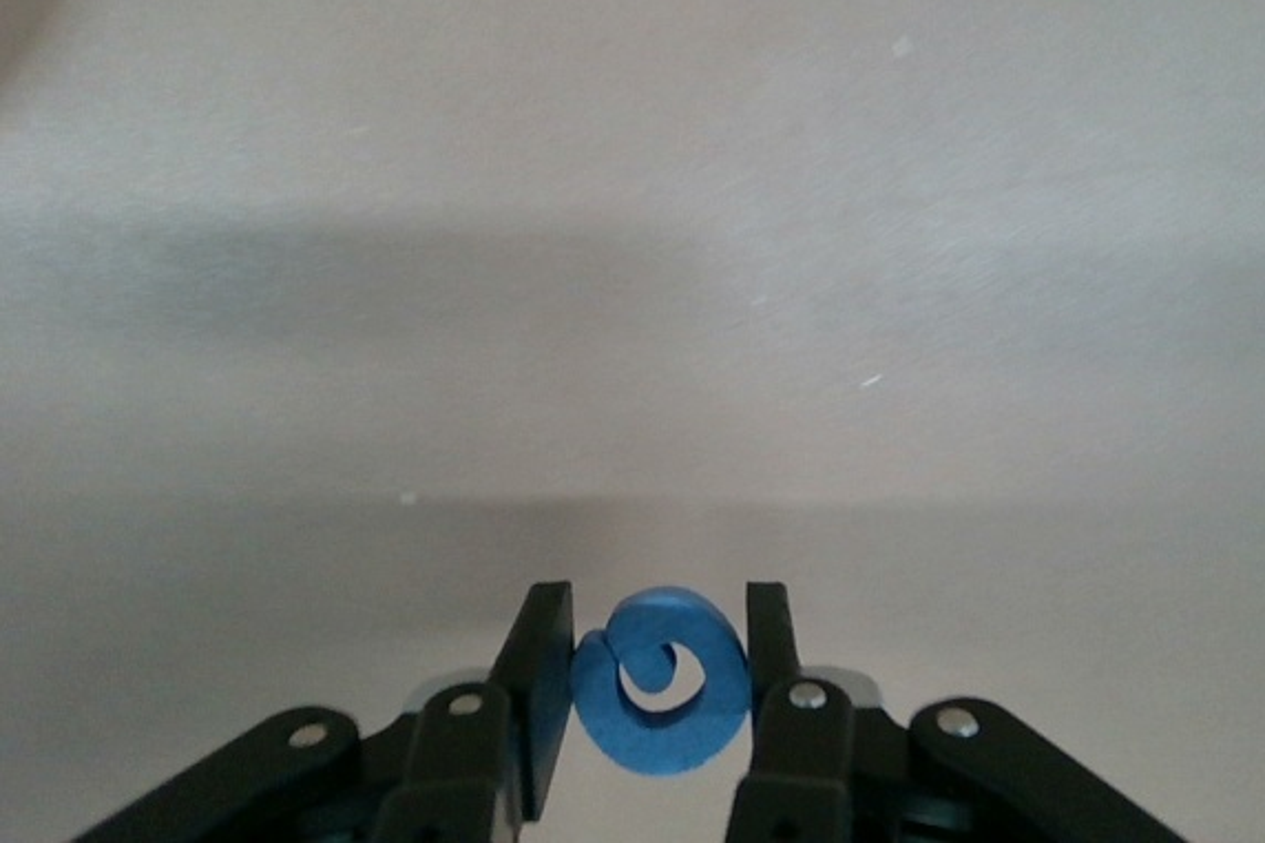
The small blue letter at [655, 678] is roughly 0.031 meters across.
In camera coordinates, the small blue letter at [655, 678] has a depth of 0.151 meters.
